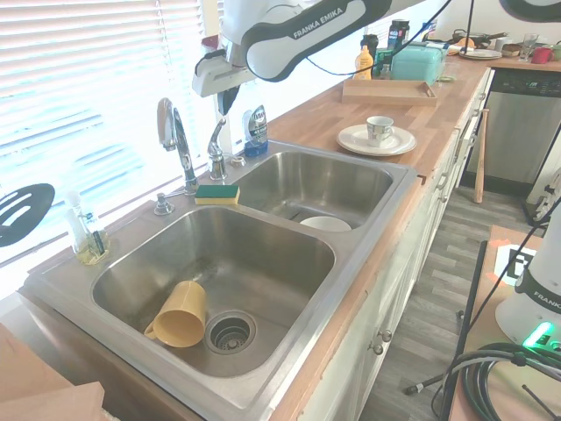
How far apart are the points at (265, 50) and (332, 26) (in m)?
0.11
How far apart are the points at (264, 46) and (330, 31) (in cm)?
10.9
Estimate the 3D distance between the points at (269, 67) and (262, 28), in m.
0.06
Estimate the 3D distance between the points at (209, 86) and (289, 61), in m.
0.22
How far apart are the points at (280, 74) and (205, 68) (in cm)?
18.1
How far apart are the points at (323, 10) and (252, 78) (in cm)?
32.2
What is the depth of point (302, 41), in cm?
54.5
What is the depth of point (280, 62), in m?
0.57
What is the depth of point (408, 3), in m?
0.51
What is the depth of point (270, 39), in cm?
55.3
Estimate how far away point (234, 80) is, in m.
0.76
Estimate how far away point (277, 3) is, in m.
0.61
